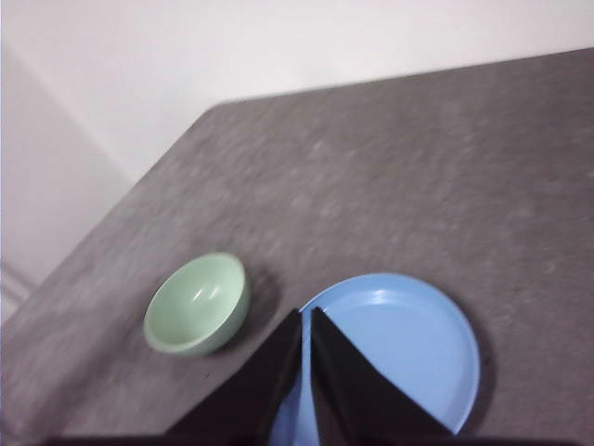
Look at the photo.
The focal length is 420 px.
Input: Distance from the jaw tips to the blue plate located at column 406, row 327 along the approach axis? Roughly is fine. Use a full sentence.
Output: Measured along the approach axis, the fingertips are short of the blue plate located at column 406, row 327 by 0.25 m.
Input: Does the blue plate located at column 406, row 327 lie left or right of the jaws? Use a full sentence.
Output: Horizontally, the blue plate located at column 406, row 327 is offset from the gripper to the right.
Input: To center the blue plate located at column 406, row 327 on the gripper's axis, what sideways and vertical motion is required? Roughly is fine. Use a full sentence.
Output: In the end effector's frame, pointing the fingers straight at the blue plate located at column 406, row 327 calls for a shift of 0.10 m right and 0.18 m down.
